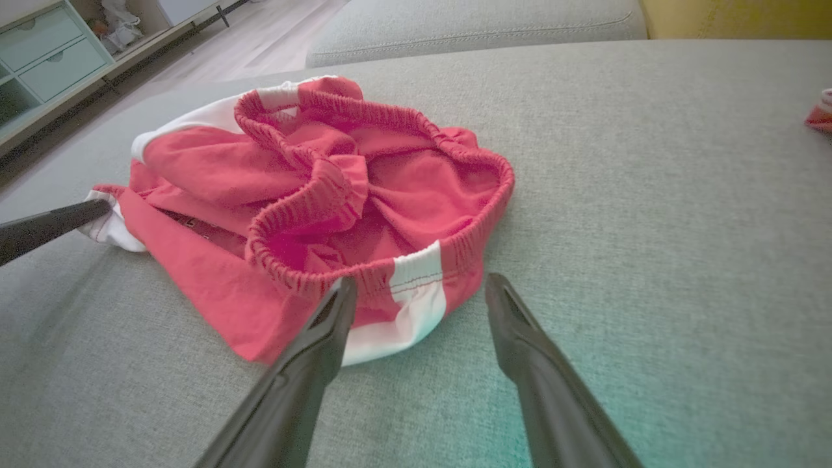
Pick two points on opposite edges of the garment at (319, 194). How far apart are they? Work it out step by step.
Physical size ≈ 14.3 cm
Edge pixels: (215, 328), (389, 106)
Size in pixels = √((389 - 215)² + (328 - 106)²) = 282 px
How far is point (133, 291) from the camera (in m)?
0.19
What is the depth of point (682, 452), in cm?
10.0
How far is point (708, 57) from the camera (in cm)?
23.3
